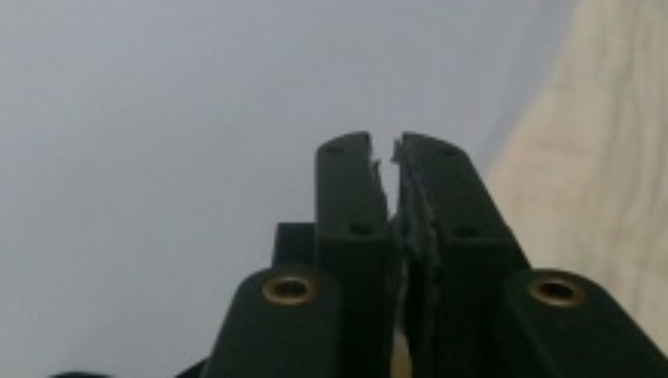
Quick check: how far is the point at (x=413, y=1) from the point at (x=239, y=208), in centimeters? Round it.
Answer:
10 cm
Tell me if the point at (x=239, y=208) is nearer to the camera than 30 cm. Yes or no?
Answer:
yes
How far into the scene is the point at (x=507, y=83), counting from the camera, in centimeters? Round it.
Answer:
21 cm
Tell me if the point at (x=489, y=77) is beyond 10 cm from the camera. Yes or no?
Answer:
yes
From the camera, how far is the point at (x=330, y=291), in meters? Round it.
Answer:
0.08 m
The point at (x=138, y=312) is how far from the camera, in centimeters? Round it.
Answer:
17 cm
